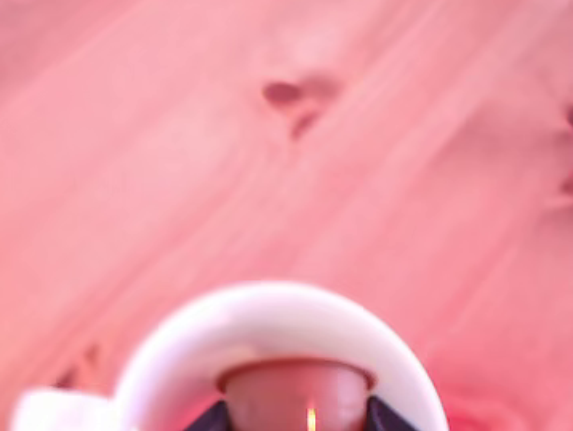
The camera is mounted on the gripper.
Input: depth from camera for point <512, 15>
Output: ~13.2 in
Input: Find the distance between the coffee cup seen at <183, 353> and the camera.
Output: ~7.0 in
Input: camera to point <300, 138> distance pls
Output: ~11.6 in
Input: Estimate depth: point <130, 377>.
Output: ~6.7 in
Input: farther from camera: point <157, 414> or point <55, 175>?
Output: point <55, 175>
Input: Tell me the distance from the viewpoint to point <525, 367>.
Output: ~10.4 in
Input: dist the coffee cup seen at <183, 353> to point <130, 377>?
Output: ~0.6 in
